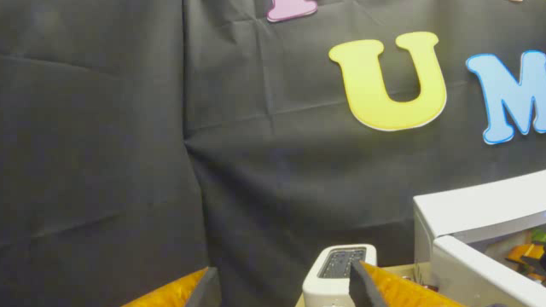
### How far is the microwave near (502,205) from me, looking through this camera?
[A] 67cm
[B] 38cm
[B]

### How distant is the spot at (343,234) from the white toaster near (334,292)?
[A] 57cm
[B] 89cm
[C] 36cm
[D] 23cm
[C]

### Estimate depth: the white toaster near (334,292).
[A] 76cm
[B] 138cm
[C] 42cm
[C]

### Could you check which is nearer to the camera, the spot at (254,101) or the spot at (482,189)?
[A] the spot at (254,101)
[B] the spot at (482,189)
[B]

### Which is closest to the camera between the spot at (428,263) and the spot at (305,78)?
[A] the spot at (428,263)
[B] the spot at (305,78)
[A]

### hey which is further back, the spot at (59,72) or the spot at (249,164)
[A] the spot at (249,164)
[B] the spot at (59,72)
[A]

